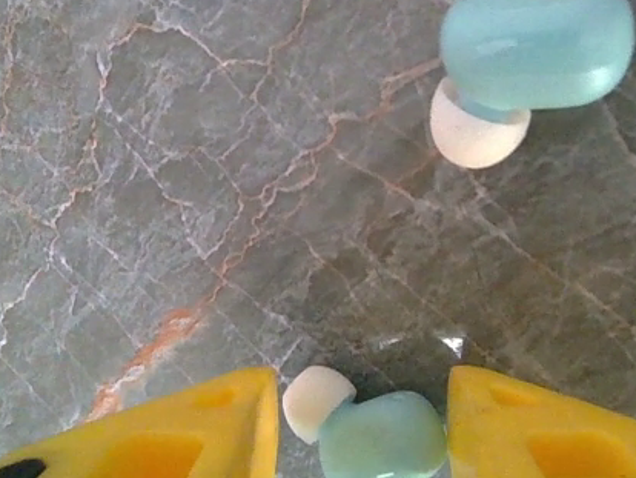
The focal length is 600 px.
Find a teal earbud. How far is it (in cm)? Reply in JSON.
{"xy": [386, 446], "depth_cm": 9.3}
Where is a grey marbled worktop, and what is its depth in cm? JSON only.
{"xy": [92, 114], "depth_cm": 10.8}
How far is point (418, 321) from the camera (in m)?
0.095
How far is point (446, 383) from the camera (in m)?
0.097
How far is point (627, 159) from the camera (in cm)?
7.7
